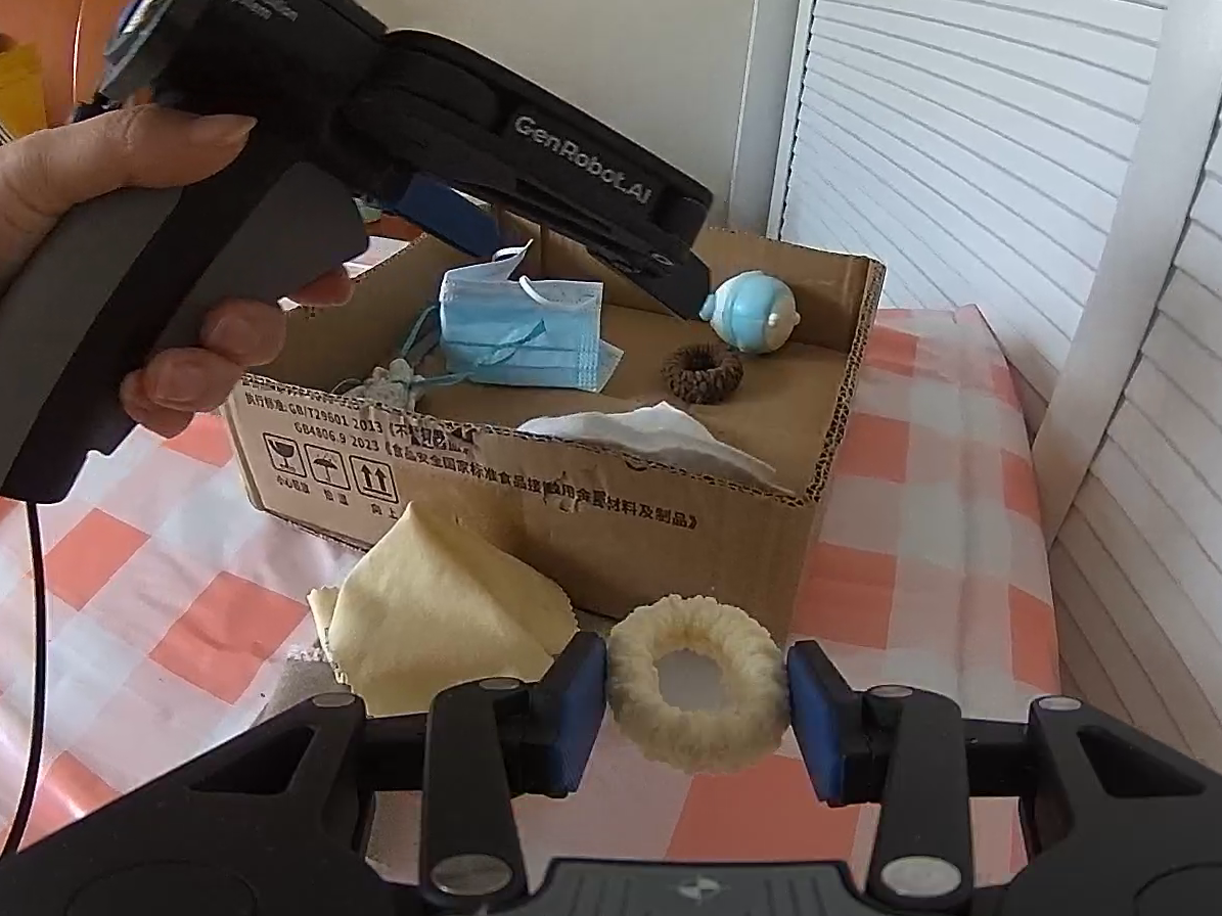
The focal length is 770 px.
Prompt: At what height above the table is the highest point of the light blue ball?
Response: 5.6 centimetres

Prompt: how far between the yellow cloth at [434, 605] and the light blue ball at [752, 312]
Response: 25.1 centimetres

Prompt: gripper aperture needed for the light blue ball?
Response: 4.9 centimetres

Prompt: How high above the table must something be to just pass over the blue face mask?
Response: 7.1 centimetres

